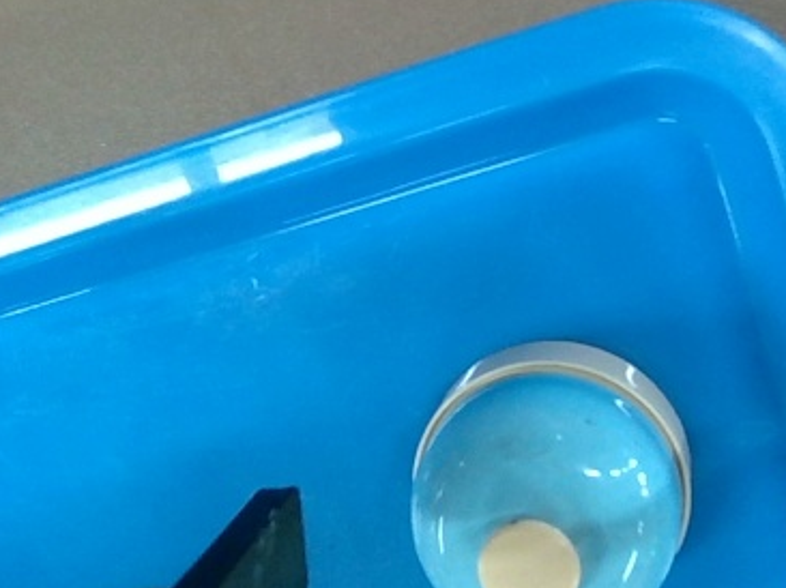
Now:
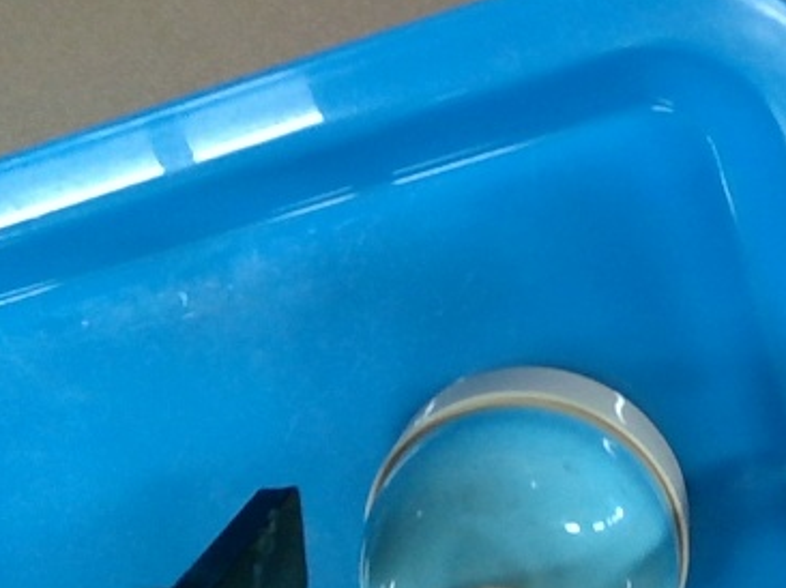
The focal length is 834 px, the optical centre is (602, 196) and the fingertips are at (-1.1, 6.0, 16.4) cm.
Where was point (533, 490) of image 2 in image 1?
[558, 441]
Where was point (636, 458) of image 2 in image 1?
[645, 415]
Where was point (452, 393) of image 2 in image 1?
[488, 363]
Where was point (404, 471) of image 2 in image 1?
[448, 428]
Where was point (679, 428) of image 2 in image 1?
[681, 392]
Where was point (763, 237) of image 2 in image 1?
[753, 231]
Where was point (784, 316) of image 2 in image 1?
[771, 298]
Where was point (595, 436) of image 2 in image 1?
[610, 397]
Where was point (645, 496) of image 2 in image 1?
[653, 447]
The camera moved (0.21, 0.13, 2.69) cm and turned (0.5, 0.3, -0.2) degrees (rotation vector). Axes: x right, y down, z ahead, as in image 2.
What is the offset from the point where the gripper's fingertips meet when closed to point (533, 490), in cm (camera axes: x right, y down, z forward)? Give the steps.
In image 1: (558, 441)
Lens distortion: small
Corrected for the turn = (558, 441) rotated by (-0.5, -0.3, 0.2) degrees = (553, 449)
Shift in y = 449 - 490 = -41 px
Pixels from centre = 449 - 196 = 253 px
Depth = (focal length × move down - pixels from centre × move ahead) / shift = (834 × 0.13 - 253 × 2.69) / (-41) = (108.42 - 680.57) / (-41) = -572.15 / (-41) = 14.0 cm
Right of the camera = (x - centre x) × depth / focal length = (533 - 602) × 14.0 / 834 = -1.2 cm
Down from the camera = (y - centre y) × depth / focal length = (490 - 196) × 14.0 / 834 = 4.9 cm
Offset = (right, down, depth) - fingertips = (-1.2, 4.9, 14.0) - (-1.1, 6.0, 16.4) = (-0.1, -1.1, -2.4) cm
Would the fingertips close on that exact spot? maybe
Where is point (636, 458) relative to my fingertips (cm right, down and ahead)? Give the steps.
In image 1: (645, 415)
Lens distortion: small
Corrected for the turn = (645, 415) rotated by (-0.5, -0.3, 0.2) degrees = (640, 423)
Shift in y = 423 - 458 = -35 px
Pixels from centre = 423 - 196 = 227 px
Depth = (focal length × move down - pixels from centre × move ahead) / shift = (834 × 0.13 - 227 × 2.69) / (-35) = (108.42 - 610.63) / (-35) = -502.21 / (-35) = 14.3 cm
Right of the camera = (x - centre x) × depth / focal length = (636 - 602) × 14.3 / 834 = 0.6 cm
Down from the camera = (y - centre y) × depth / focal length = (458 - 196) × 14.3 / 834 = 4.5 cm
Offset = (right, down, depth) - fingertips = (0.6, 4.5, 14.3) - (-1.1, 6.0, 16.4) = (1.7, -1.5, -2.1) cm
Would the fingertips close on that exact spot? maybe
